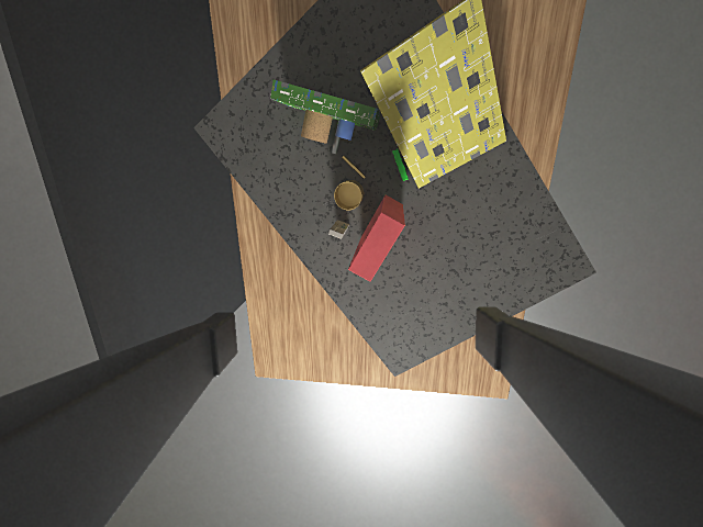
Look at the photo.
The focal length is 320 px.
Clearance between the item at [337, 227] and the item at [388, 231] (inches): 1.2 inches
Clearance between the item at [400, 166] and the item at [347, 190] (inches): 2.8 inches
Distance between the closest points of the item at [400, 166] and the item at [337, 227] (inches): 5.1 inches
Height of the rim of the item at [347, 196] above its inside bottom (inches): 1.3 inches
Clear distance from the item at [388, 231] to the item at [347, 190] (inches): 1.3 inches
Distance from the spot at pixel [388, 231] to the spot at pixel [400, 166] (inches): 6.3 inches
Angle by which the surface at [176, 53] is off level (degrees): 90°
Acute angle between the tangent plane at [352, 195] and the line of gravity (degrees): 90°
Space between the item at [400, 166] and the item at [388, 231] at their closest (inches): 1.5 inches
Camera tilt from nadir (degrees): 21°
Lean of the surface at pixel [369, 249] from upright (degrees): 90°
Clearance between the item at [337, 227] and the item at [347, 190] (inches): 1.3 inches
